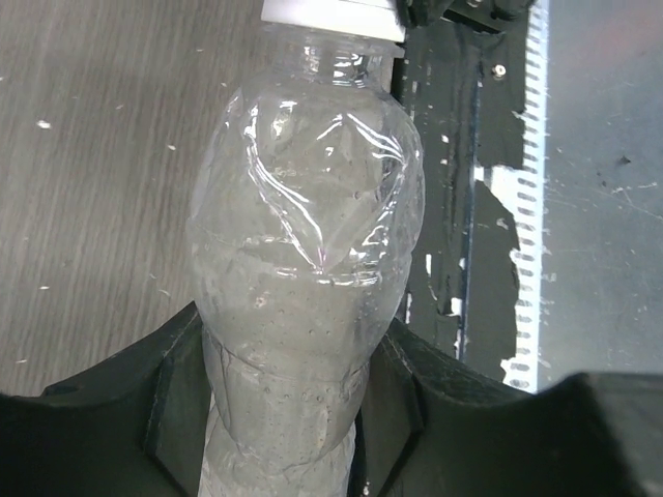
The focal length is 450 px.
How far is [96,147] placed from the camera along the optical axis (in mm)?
218

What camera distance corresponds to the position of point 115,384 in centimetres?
7.2

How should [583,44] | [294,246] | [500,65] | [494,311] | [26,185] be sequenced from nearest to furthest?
[294,246] → [26,185] → [494,311] → [500,65] → [583,44]

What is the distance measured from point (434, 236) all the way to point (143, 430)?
0.832 feet

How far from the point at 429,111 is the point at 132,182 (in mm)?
201

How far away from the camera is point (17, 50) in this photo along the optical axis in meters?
0.208

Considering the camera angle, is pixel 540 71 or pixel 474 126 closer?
pixel 474 126

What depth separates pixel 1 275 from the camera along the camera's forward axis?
0.633ft

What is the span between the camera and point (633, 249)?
0.382 meters

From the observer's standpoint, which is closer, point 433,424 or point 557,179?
point 433,424

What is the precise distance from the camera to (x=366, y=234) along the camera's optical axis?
9.2cm

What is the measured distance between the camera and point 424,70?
0.315 metres

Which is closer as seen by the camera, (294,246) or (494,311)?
(294,246)

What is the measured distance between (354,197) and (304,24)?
36mm

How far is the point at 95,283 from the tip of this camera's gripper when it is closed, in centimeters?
11.7

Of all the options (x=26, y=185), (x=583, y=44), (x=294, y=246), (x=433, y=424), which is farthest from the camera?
(x=583, y=44)

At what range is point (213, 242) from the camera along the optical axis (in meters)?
0.093

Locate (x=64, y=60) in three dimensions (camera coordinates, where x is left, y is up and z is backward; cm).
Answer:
(13.7, 9.7, -21.6)

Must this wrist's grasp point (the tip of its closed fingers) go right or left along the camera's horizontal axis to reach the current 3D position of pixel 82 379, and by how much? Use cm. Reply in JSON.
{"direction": "left", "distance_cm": 2.7}

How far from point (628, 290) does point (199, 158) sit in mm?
343

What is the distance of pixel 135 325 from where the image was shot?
215 millimetres

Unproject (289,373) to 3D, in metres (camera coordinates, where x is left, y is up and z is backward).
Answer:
(0.009, -0.028, -0.098)

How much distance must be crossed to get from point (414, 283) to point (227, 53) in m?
0.180

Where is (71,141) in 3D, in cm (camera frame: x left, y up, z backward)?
(13.0, 5.4, -21.3)

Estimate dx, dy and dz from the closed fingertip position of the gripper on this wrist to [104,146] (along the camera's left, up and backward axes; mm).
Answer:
(100, 71, -71)

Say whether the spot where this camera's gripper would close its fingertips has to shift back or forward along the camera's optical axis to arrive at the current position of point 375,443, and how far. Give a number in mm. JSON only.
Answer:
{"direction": "back", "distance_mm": 45}

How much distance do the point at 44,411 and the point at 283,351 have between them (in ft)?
0.187
